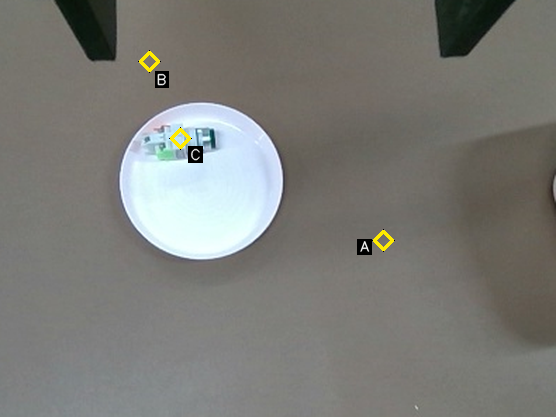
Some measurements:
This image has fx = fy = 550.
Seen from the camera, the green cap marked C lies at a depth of 62.3 cm.
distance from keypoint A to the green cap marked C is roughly 26.1 cm
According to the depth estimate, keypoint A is 64.1 cm from the camera.
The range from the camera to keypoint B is 66.4 cm.
